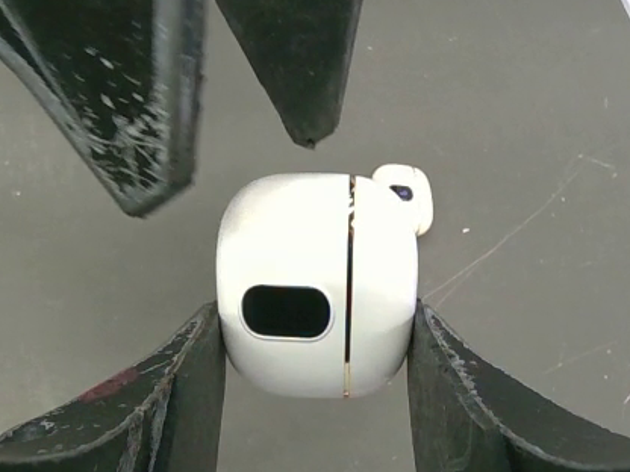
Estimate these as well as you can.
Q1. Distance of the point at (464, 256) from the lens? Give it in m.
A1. 0.444 m

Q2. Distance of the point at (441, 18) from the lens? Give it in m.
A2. 0.525 m

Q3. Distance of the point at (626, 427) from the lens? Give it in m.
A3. 0.436 m

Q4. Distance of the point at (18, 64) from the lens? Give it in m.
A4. 0.095 m

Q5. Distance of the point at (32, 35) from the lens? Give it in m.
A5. 0.093 m

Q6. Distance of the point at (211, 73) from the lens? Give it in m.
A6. 0.430 m

